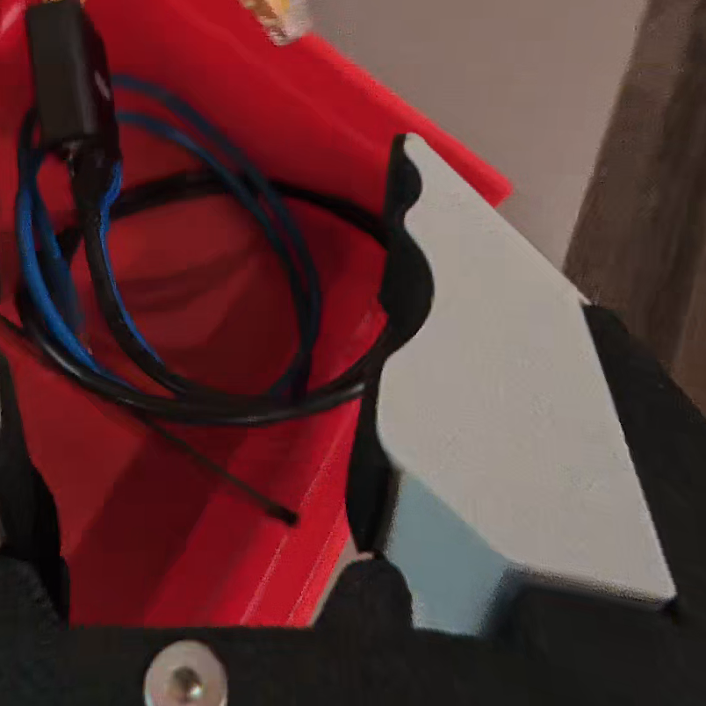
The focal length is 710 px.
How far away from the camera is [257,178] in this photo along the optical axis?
1.044ft

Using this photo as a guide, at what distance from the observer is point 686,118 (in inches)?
57.41

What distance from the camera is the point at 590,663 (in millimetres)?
67

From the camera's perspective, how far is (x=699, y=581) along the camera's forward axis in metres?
0.07

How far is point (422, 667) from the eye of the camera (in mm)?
60

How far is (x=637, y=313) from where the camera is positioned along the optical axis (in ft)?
4.45

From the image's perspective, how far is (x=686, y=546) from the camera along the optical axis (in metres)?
0.08

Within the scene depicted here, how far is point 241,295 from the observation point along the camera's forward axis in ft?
1.09

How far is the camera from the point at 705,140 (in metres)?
1.47
